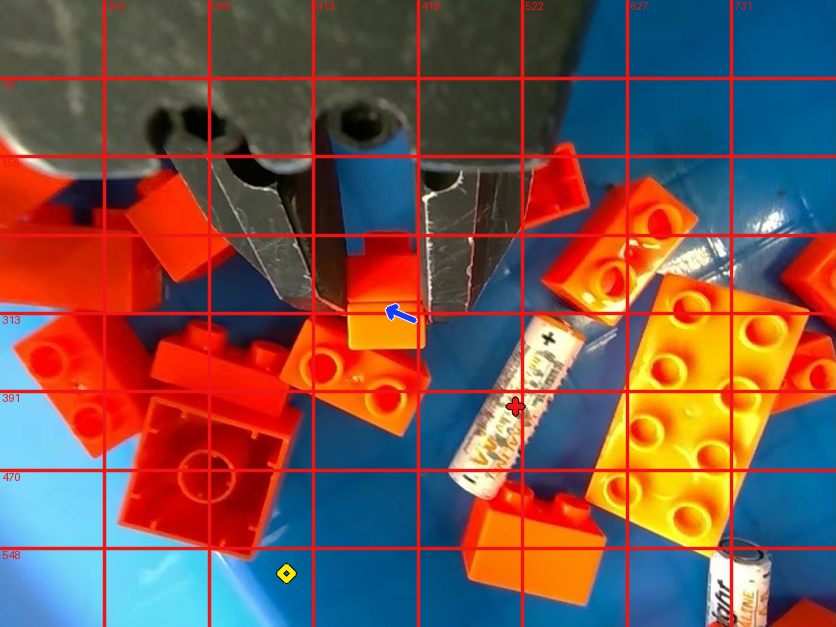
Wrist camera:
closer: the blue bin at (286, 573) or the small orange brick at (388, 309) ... The small orange brick
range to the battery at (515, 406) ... 12 centimeters
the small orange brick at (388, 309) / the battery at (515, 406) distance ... 4 centimeters
